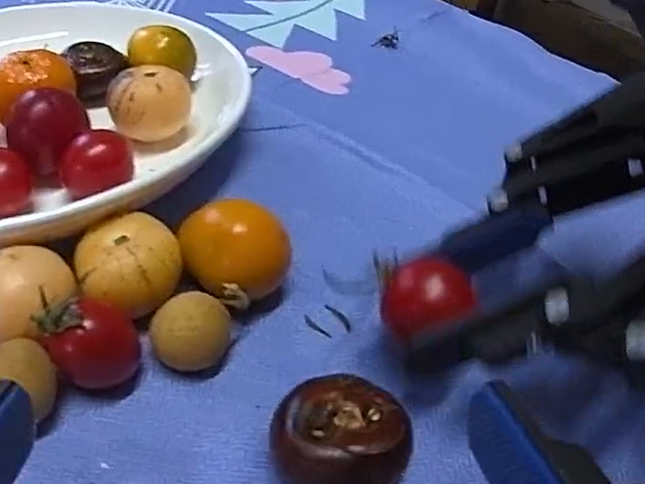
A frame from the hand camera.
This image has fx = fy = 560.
If the image were spun a whole turn in its own plane, would the red tomato at column 93, row 343 lie to the right or left of the orange at column 233, row 248?
[a] left
[b] right
a
Splitting the picture with one vertical line so the orange at column 233, row 248 and the dark brown mangosteen land on different sides, which side gets the dark brown mangosteen: left or right?
[a] left
[b] right
b
Which direction, as seen by the camera, would carry the red tomato at column 93, row 343 toward the dark brown mangosteen rather than away from it: left or right?
[a] right
[b] left
a
If you read the image row by row starting at the top edge, which of the red tomato at column 93, row 343 or the dark brown mangosteen comes up first?
[a] the red tomato
[b] the dark brown mangosteen
a
